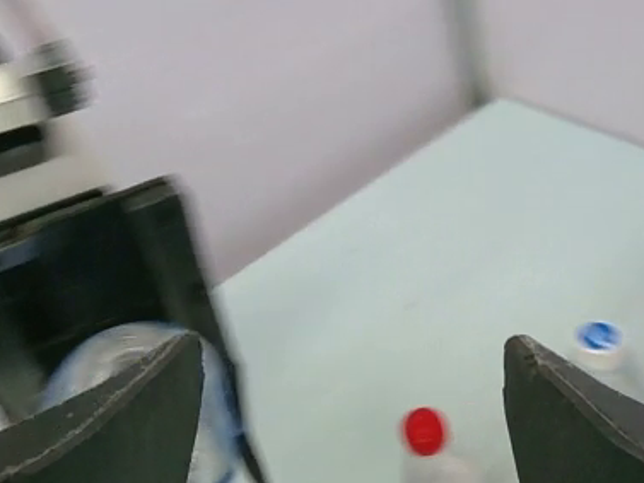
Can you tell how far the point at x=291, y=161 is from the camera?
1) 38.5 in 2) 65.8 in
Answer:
1
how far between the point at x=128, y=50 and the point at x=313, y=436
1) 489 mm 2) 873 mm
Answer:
1
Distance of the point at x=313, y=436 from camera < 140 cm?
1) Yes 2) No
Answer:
1
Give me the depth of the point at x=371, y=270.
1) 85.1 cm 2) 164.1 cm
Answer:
1
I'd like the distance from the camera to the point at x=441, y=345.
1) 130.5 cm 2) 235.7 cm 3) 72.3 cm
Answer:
3
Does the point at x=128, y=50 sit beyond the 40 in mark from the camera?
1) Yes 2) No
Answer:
2
